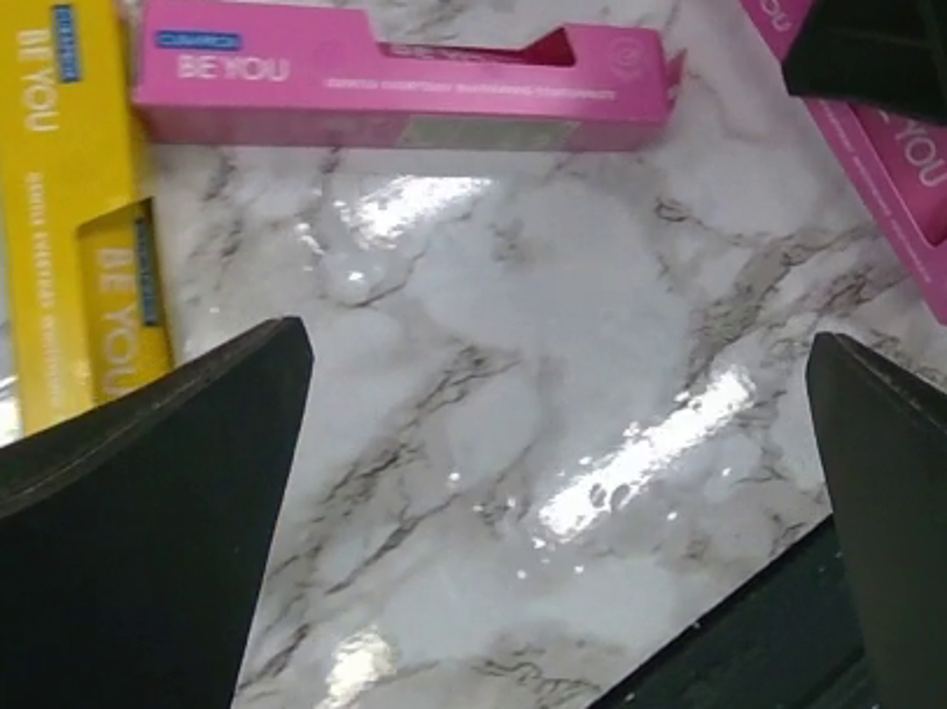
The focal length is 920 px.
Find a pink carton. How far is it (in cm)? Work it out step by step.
Location: (285, 75)
Opposite edges: (138, 67), (671, 103)
Size in the image = √((671 - 138)² + (103 - 67)²) = 534 px
Physical size ≈ 15.8 cm
Depth = focal length × physical size / size in the image = 920 × 15.8 / 534 = 27.2 cm
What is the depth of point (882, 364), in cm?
12.3
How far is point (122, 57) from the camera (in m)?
0.250
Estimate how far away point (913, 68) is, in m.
0.261
